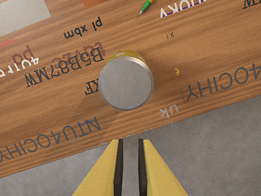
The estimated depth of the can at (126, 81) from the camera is 9 in.
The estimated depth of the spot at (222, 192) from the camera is 50 in.
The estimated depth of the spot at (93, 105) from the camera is 15 in.
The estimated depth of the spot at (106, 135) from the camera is 15 in.
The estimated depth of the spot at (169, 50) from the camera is 13 in.
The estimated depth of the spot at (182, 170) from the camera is 48 in.
